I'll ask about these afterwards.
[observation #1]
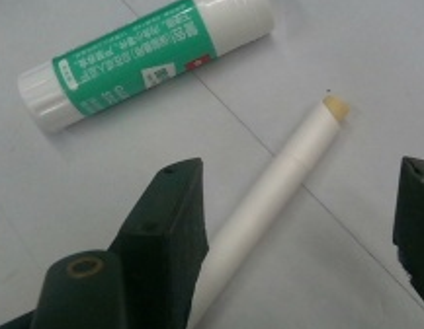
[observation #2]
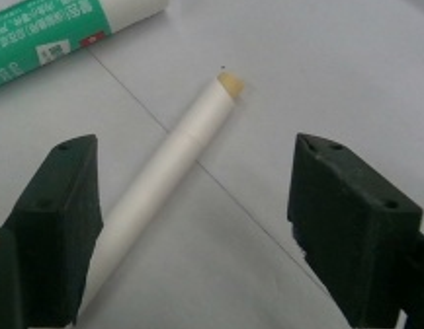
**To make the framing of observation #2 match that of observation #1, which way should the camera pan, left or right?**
left

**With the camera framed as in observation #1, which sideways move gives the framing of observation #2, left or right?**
right

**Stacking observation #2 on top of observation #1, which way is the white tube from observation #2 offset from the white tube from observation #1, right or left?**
left

